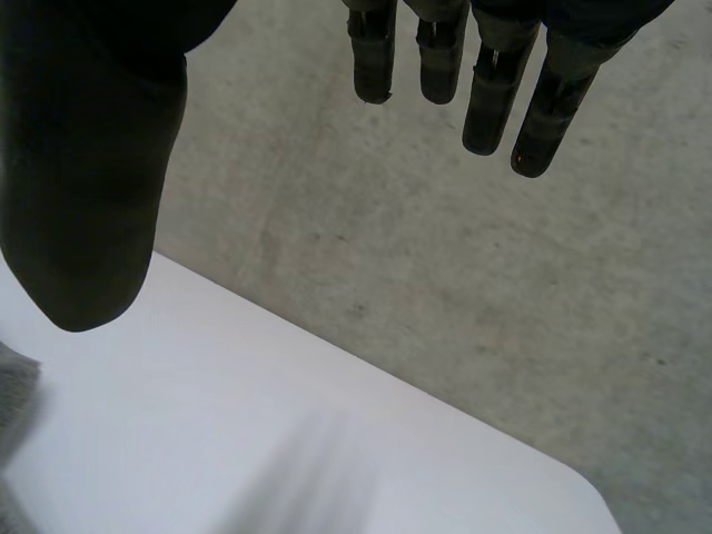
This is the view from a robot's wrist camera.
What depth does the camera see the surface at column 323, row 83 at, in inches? The depth is 26.6 inches.
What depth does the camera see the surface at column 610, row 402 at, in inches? The depth is 25.8 inches.
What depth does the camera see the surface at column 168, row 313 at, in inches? The depth is 23.6 inches.
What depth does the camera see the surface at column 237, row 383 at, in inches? The depth is 20.3 inches.
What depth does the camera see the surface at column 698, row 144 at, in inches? The depth is 22.9 inches.
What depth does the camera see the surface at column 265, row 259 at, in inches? The depth is 29.0 inches.
